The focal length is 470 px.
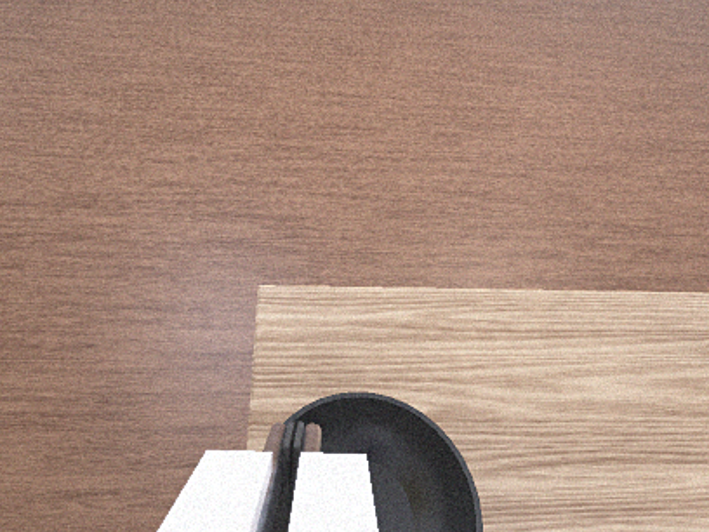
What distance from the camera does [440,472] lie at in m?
0.251

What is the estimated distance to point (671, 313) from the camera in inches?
14.44

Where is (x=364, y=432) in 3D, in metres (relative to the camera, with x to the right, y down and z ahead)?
(0.005, 0.094, 0.266)

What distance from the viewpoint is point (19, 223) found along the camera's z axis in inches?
43.63

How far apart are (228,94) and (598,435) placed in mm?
1534

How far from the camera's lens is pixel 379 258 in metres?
1.179

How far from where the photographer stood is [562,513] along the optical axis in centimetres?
26.6

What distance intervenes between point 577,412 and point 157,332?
34.39 inches

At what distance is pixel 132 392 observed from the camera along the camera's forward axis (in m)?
0.888

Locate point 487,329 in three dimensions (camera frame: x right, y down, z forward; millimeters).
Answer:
(93, 45, 337)

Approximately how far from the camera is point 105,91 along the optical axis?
148.4cm

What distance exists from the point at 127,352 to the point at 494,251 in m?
0.907

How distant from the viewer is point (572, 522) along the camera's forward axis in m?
0.264

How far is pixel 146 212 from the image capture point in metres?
1.179

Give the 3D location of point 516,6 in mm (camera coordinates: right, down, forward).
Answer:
(757, -1223, 2262)
